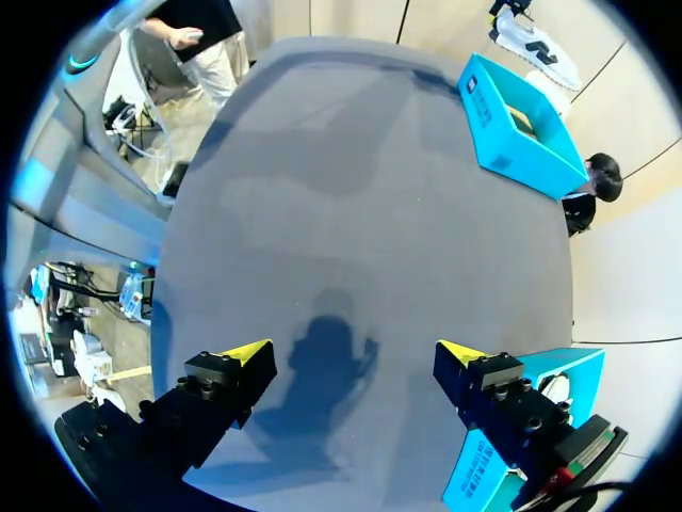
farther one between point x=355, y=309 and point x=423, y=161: point x=423, y=161
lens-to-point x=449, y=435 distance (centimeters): 30.2
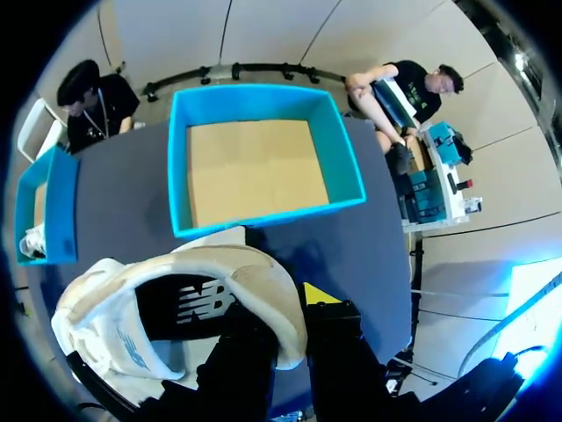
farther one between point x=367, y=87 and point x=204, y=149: point x=367, y=87
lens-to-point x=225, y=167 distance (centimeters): 41.5
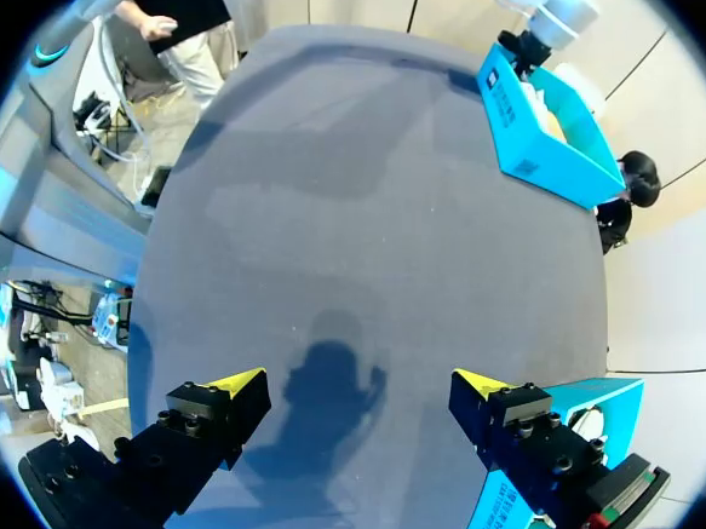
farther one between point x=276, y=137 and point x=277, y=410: point x=276, y=137
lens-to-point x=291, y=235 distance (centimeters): 36.4
